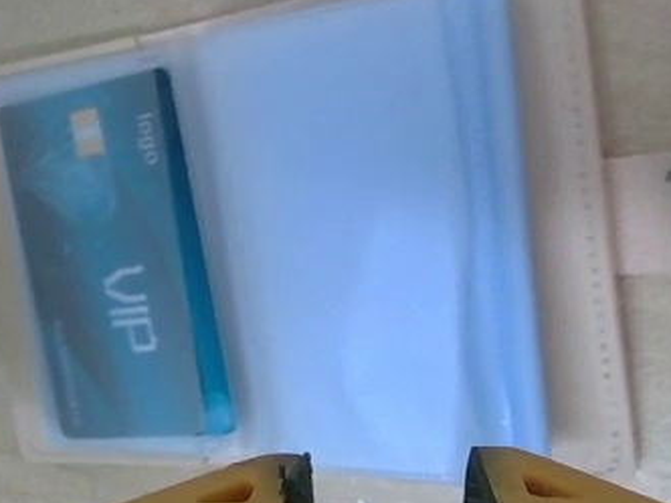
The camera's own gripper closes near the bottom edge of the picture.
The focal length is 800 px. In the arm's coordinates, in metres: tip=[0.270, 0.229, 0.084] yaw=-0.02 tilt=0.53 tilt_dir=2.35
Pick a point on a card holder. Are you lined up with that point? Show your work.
Card holder: pixel (393, 148)
Where the gripper would land: (527, 341)
Offset right in the image ≈ -0.029 m
Offset up in the image ≈ 0.037 m
Image right, in the arm's axes = (cos(yaw), sin(yaw)) = (cos(-0.02), sin(-0.02)) = (1.000, -0.020)
Image up, in the arm's axes = (-sin(yaw), cos(yaw)) = (0.020, 1.000)
Move = offset right * image right + offset up * image up = -0.029 * (1.000, -0.020) + 0.037 * (0.020, 1.000) = (-0.028, 0.038) m
New position = tip + move = (0.270, 0.229) + (-0.028, 0.038) = (0.242, 0.267) m
Distance to move = sqrt((-0.028)^2 + 0.038^2) = 0.047 m
Lined up (within 0.02 m)? 0.047 >= 0.02, so no
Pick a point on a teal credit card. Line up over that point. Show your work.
Teal credit card: pixel (118, 279)
Where the gripper would land: (527, 341)
Offset right in the image ≈ -0.100 m
Offset up in the image ≈ 0.004 m
Image right, in the arm's axes = (cos(yaw), sin(yaw)) = (cos(-0.02), sin(-0.02)) = (1.000, -0.020)
Image up, in the arm's axes = (-sin(yaw), cos(yaw)) = (0.020, 1.000)
Move = offset right * image right + offset up * image up = -0.100 * (1.000, -0.020) + 0.004 * (0.020, 1.000) = (-0.100, 0.006) m
New position = tip + move = (0.270, 0.229) + (-0.100, 0.006) = (0.170, 0.235) m
Distance to move = sqrt((-0.100)^2 + 0.006^2) = 0.100 m
Lined up to begin with (within 0.02 m)? 0.100 >= 0.02, so no
